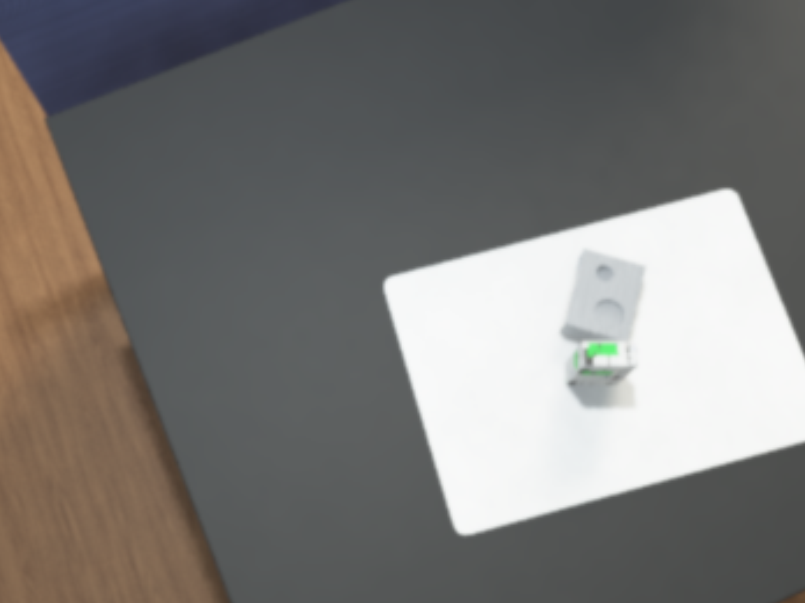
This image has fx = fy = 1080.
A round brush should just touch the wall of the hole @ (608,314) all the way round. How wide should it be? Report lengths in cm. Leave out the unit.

3.0

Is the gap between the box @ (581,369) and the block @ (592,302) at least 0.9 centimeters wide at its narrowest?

yes

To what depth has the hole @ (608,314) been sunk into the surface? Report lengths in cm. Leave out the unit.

0.7

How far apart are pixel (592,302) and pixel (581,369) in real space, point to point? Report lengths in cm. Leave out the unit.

8.6

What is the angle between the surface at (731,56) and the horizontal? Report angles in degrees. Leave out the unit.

0

